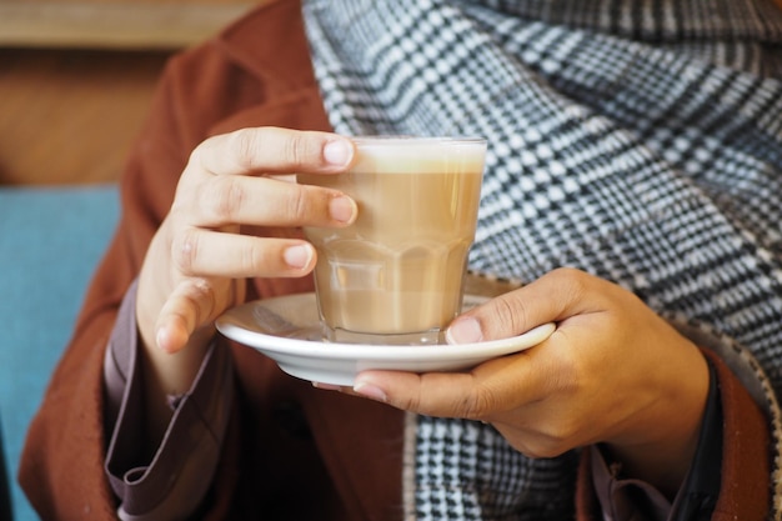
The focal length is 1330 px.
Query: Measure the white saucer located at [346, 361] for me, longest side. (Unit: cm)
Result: About 13.6 cm.
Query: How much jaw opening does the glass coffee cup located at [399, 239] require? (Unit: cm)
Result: About 8.5 cm.
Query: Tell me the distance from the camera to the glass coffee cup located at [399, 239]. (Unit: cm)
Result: About 59.2 cm.
